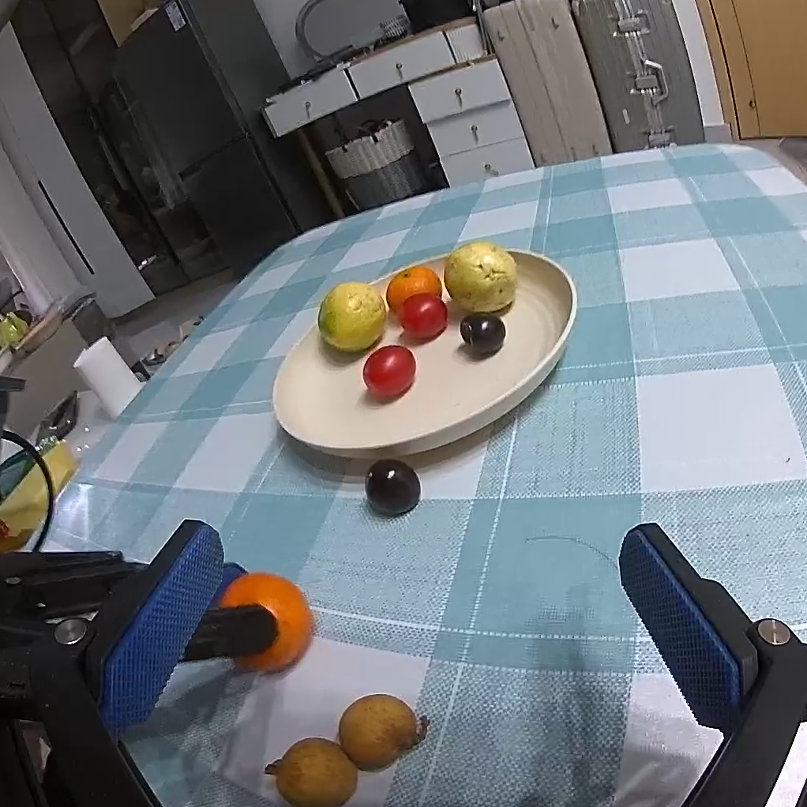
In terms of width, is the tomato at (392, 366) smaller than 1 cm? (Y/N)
N
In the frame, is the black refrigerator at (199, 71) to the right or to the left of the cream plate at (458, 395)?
left
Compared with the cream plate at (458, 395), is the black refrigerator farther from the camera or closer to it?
farther
